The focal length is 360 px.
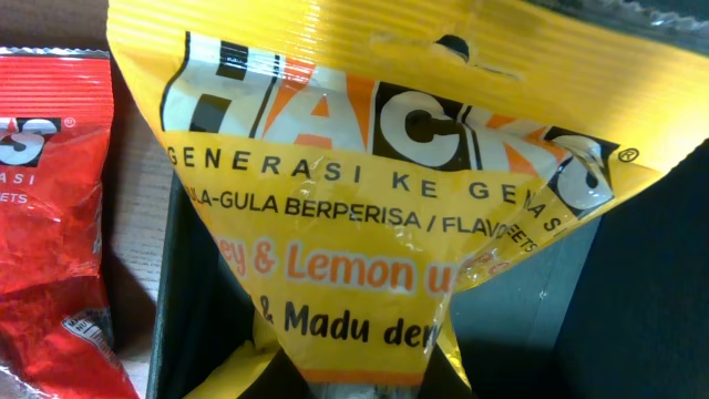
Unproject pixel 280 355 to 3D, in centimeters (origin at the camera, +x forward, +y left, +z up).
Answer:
(6.8, 1.4, -2.9)

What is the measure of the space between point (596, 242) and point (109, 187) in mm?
239

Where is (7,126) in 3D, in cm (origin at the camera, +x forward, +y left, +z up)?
(12.4, 12.2, 2.5)

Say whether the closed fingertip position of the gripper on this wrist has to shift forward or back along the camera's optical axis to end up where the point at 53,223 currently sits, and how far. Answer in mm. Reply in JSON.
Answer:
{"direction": "forward", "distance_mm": 26}

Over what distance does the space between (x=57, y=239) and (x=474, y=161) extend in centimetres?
14.1

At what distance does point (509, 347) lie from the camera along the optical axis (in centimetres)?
20.3

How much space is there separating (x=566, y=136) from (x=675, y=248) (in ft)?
0.41

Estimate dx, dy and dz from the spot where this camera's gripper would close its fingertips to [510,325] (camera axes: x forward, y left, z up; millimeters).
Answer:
(104, -86, -36)

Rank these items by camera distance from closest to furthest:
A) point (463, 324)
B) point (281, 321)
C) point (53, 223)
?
1. point (281, 321)
2. point (53, 223)
3. point (463, 324)

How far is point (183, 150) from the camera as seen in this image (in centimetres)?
6.3

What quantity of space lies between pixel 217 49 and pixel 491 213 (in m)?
0.06

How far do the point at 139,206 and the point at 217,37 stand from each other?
4.81 inches

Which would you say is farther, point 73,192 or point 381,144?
point 73,192

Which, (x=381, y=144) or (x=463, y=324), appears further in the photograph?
(x=463, y=324)

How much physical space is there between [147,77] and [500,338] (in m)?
0.21

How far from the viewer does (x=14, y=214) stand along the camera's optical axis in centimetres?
11.5

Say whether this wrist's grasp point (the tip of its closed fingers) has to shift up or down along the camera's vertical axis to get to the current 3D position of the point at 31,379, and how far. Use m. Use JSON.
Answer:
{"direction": "down", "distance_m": 0.027}

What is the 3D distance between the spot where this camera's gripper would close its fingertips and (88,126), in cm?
11.6

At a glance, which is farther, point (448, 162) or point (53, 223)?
point (53, 223)

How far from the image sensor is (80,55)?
0.13 metres

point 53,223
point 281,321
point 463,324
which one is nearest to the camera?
point 281,321

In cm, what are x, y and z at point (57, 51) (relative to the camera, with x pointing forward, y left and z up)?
(12.5, 10.5, 5.2)

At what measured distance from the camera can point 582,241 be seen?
0.19m

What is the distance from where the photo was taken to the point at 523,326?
20.0cm

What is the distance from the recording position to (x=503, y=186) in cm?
6.5

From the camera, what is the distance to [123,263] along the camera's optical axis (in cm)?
16.3

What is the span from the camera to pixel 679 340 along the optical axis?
143 millimetres
